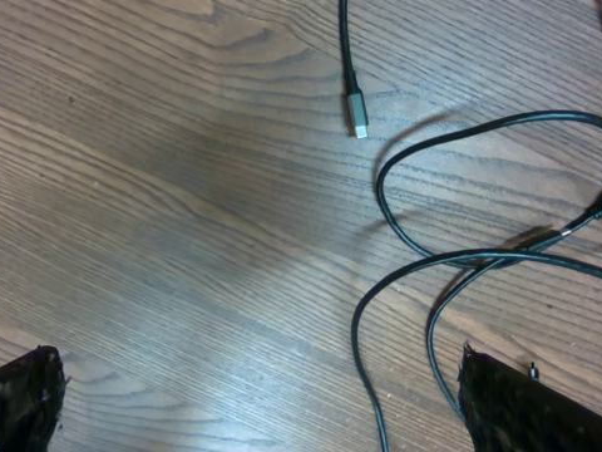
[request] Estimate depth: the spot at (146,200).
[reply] 28.7 cm.
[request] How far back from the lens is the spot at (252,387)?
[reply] 32.0 cm.
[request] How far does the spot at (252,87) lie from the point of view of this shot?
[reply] 27.2 cm.
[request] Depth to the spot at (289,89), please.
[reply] 27.3 cm.
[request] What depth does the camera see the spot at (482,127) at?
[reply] 28.1 cm.
